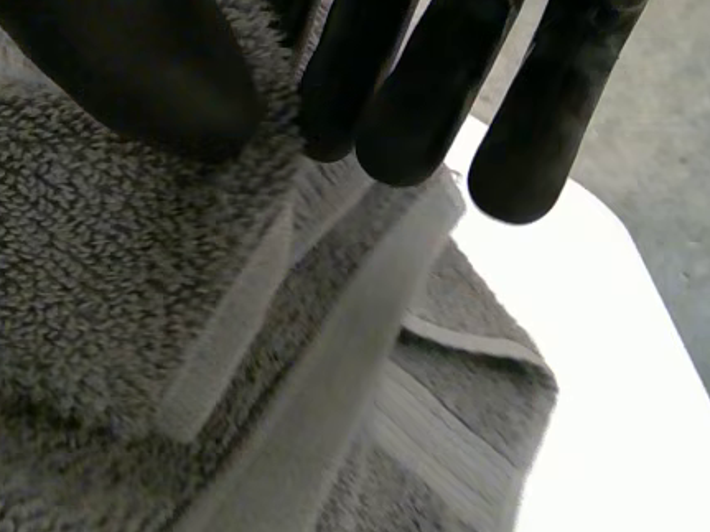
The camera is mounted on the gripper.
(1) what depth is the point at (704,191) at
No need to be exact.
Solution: 23 in
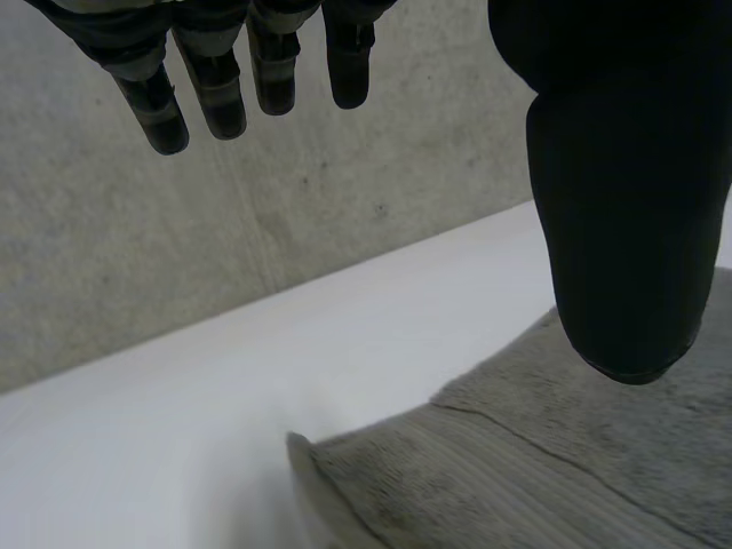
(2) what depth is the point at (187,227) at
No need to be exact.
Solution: 25 in
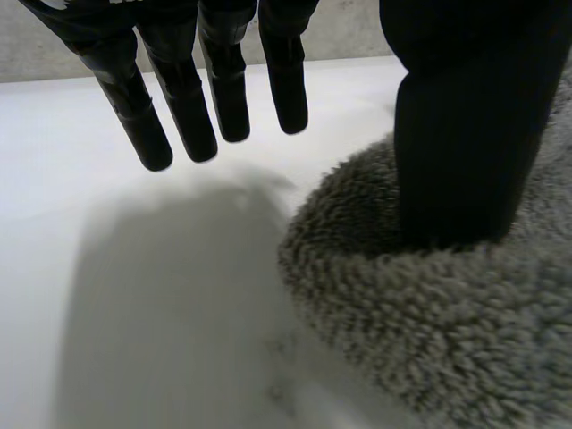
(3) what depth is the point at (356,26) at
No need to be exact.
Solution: 30 in
